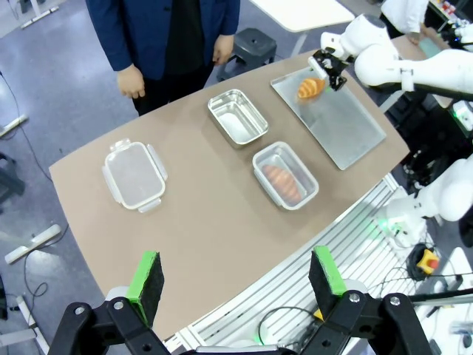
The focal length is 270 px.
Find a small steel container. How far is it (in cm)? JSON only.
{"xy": [240, 122], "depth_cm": 84.8}
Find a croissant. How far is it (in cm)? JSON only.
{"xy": [311, 86], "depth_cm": 90.7}
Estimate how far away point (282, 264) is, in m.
0.843
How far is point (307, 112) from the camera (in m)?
0.913
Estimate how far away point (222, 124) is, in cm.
77.3
